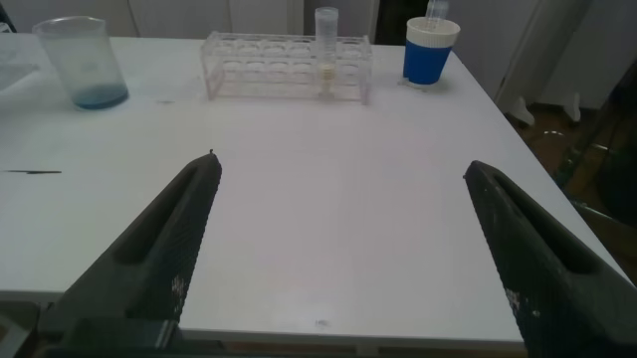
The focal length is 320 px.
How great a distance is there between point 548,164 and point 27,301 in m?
1.768

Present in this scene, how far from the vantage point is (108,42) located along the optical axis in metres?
0.427

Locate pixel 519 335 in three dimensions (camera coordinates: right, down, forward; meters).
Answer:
(0.148, 0.112, 0.234)

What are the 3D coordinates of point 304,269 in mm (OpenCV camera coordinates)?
(-10, 74, 272)

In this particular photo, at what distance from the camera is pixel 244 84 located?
0.481m

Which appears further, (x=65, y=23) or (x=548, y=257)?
(x=65, y=23)

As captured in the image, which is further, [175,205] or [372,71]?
[372,71]

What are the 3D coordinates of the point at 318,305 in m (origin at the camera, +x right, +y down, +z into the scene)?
(0.002, 0.096, 0.249)

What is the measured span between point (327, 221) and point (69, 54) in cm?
38.1

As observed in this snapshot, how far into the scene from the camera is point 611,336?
0.060 metres

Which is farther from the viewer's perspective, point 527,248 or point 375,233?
point 375,233

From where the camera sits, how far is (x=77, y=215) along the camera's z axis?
310 millimetres

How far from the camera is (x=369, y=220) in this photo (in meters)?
0.314

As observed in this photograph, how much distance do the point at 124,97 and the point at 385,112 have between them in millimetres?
382

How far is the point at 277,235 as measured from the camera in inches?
11.75

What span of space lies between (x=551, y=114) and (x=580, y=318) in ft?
7.052

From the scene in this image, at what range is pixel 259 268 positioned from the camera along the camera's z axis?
27.3 cm

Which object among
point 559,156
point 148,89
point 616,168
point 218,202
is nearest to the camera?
point 218,202

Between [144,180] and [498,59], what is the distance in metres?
1.629

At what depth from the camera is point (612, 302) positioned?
6.8 centimetres

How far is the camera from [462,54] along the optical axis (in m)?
1.506

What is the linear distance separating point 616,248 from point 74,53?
1.619 meters

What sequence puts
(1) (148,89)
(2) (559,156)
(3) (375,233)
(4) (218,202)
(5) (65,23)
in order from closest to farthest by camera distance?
(3) (375,233), (4) (218,202), (5) (65,23), (1) (148,89), (2) (559,156)
